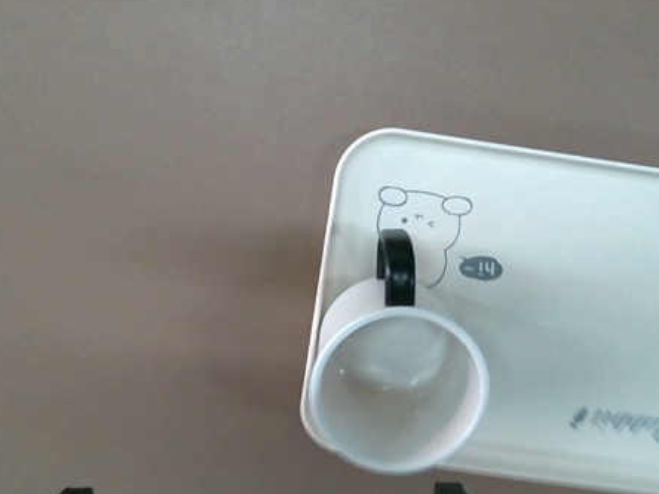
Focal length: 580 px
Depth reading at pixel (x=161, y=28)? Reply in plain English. Pixel (x=161, y=28) is at a depth of 349 mm.
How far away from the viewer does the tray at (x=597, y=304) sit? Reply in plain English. The estimated depth of the tray at (x=597, y=304) from the camera is 386 mm.
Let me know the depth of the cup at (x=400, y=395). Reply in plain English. The distance between the camera and the cup at (x=400, y=395) comes out to 382 mm.
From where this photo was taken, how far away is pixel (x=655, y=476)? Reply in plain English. The distance from the camera to pixel (x=655, y=476) is 413 mm.
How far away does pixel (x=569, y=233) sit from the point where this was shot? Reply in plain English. From the viewpoint of this photo, pixel (x=569, y=233) is 377 mm away.
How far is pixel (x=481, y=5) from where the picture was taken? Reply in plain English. Pixel (x=481, y=5) has a depth from the camera of 350 mm.
